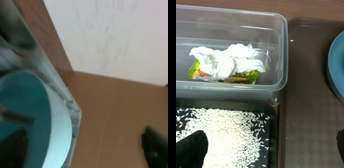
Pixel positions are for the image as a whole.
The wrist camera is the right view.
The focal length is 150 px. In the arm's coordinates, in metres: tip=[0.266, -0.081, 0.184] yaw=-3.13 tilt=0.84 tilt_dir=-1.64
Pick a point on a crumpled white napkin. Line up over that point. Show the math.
Crumpled white napkin: at (228, 59)
Where the gripper would land: (260, 141)
Offset right in the image ≈ -0.065 m
Offset up in the image ≈ 0.140 m
Image right, in the arm's axes = (cos(yaw), sin(yaw)) = (cos(-3.13), sin(-3.13)) = (-1.000, -0.012)
Image up, in the arm's axes = (-sin(yaw), cos(yaw)) = (0.012, -1.000)
Move = offset right · image right + offset up · image up = -0.065 · (-1.000, -0.012) + 0.140 · (0.012, -1.000) = (0.067, -0.139) m
Target = tip + move = (0.266, -0.081) + (0.067, -0.139) = (0.333, -0.220) m
Distance to move = √(0.067² + (-0.139)²) = 0.154 m
Lined up before moving (within 0.02 m)? 0.154 ≥ 0.02, so no
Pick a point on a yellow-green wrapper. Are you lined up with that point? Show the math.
Yellow-green wrapper: at (239, 76)
Where the gripper would land: (260, 141)
Offset right in the image ≈ -0.044 m
Offset up in the image ≈ 0.111 m
Image right, in the arm's axes = (cos(yaw), sin(yaw)) = (cos(-3.13), sin(-3.13)) = (-1.000, -0.012)
Image up, in the arm's axes = (-sin(yaw), cos(yaw)) = (0.012, -1.000)
Move = offset right · image right + offset up · image up = -0.044 · (-1.000, -0.012) + 0.111 · (0.012, -1.000) = (0.045, -0.110) m
Target = tip + move = (0.266, -0.081) + (0.045, -0.110) = (0.311, -0.191) m
Distance to move = √(0.045² + (-0.110)²) = 0.119 m
Lined up (within 0.02 m)? 0.119 ≥ 0.02, so no
